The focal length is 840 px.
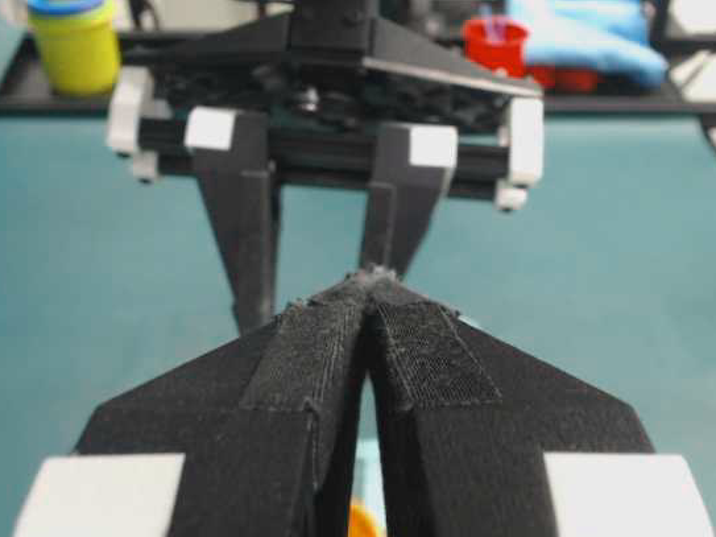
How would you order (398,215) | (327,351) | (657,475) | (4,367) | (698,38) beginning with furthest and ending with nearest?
(698,38)
(4,367)
(398,215)
(327,351)
(657,475)

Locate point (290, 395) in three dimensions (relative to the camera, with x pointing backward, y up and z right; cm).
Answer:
(-7.3, -1.1, -0.6)

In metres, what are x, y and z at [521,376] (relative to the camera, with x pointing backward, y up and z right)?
(-0.076, -0.010, 0.015)

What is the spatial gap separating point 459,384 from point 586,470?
0.016 meters

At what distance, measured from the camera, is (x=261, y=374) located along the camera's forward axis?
77 millimetres

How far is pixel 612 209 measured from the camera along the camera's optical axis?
2.046 ft

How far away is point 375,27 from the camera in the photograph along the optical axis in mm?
260

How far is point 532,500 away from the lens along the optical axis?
0.188ft

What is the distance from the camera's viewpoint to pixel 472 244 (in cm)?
58.6

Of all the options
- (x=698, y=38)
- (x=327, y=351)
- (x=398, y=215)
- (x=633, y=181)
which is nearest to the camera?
(x=327, y=351)

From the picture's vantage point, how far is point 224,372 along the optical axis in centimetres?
7.8

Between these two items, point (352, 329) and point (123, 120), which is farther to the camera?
point (123, 120)

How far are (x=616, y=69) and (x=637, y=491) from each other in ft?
2.523

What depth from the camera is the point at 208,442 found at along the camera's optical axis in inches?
2.54

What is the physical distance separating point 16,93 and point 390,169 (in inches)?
24.25

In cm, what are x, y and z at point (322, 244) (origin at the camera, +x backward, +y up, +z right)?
(-58.0, 1.6, -2.5)

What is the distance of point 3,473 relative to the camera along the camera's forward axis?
431mm

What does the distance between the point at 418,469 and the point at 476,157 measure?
205mm

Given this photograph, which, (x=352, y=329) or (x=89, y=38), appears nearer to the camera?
(x=352, y=329)

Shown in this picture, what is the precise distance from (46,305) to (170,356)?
0.320 feet

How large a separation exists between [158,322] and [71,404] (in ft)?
0.254

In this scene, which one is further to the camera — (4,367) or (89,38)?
(89,38)

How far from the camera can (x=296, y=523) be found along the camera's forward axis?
0.058 metres
